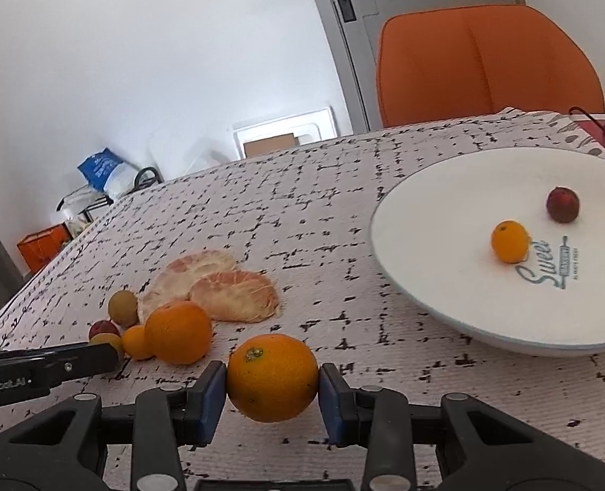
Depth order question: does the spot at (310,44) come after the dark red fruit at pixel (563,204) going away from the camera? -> Yes.
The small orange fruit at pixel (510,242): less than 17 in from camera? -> Yes.
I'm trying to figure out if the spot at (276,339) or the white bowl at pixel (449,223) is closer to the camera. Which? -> spot at (276,339)
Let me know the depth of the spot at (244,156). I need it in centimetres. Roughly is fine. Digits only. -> 182
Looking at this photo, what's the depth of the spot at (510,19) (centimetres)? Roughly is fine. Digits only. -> 64
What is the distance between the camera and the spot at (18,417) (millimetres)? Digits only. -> 216
